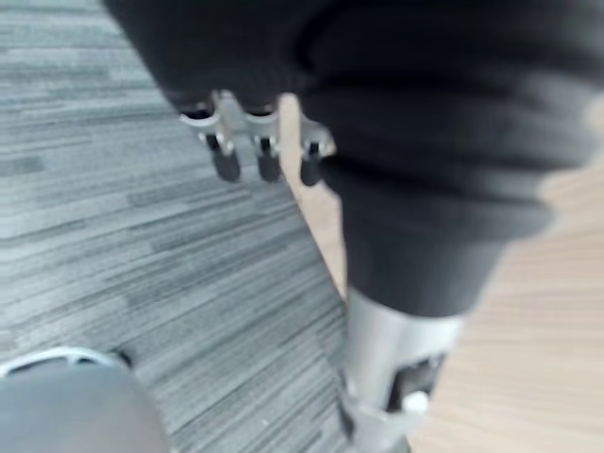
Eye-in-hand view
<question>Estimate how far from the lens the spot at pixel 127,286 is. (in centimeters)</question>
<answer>51.7</answer>
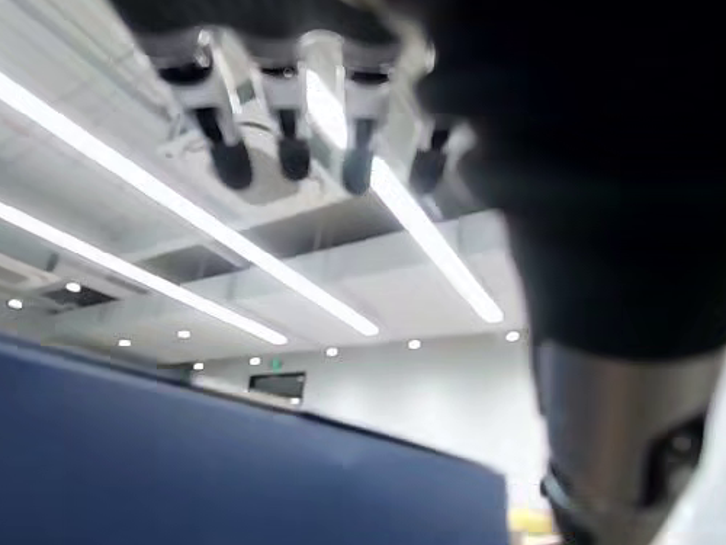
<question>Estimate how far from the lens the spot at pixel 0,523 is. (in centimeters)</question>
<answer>8.2</answer>
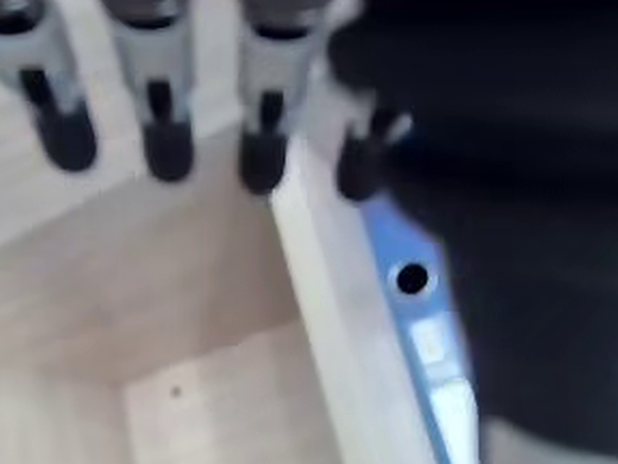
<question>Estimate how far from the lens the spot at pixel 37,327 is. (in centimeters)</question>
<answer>49.9</answer>
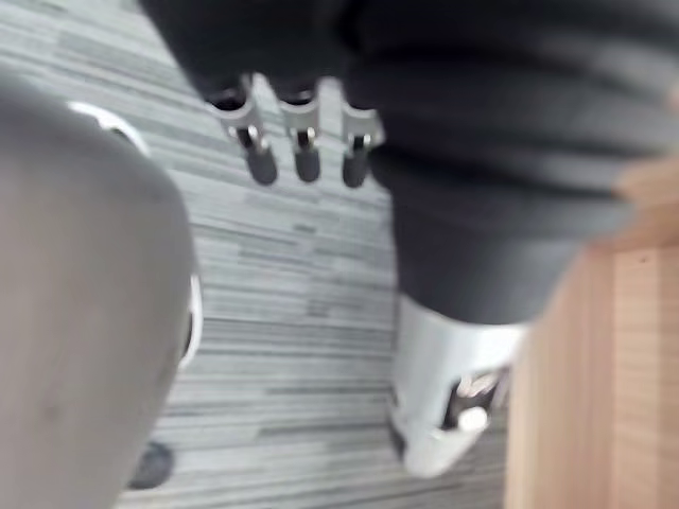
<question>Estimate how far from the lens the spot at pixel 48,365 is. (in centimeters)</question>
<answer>10.3</answer>
